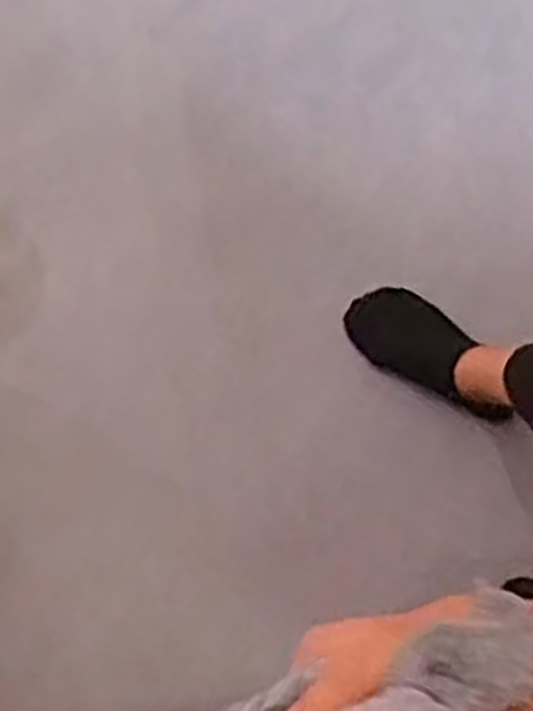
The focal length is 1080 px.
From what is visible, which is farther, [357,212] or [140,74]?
[140,74]

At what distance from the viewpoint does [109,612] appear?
3.947ft

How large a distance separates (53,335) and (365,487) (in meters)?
0.404

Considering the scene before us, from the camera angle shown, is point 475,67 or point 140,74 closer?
point 475,67

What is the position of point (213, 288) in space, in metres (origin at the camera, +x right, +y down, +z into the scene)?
(-0.057, -0.075, 1.207)

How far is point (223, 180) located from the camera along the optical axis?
47.53 inches

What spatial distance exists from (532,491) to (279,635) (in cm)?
30.2

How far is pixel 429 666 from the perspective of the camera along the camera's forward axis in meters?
0.297

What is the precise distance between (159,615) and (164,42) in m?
0.647

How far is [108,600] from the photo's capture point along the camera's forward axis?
47.50 inches

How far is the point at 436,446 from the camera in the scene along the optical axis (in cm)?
114.6

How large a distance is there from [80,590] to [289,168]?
0.504 m

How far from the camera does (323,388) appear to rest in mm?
1173

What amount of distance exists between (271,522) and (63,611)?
0.790 ft

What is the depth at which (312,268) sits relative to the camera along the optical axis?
116.2 cm

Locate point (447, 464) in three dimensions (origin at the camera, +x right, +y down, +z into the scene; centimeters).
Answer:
(19.2, 11.5, 114.2)

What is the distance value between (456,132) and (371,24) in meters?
0.151

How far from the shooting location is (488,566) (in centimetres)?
113.2

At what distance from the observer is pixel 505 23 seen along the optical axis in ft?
4.015

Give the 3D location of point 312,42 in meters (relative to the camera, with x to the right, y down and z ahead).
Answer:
(0.050, -0.341, 1.153)
